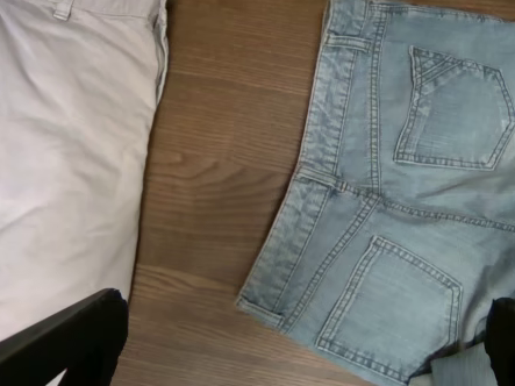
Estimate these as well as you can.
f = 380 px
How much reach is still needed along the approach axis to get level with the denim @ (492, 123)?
approximately 12.7 inches

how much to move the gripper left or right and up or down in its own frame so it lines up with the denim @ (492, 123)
7.8 inches right / 2.1 inches down

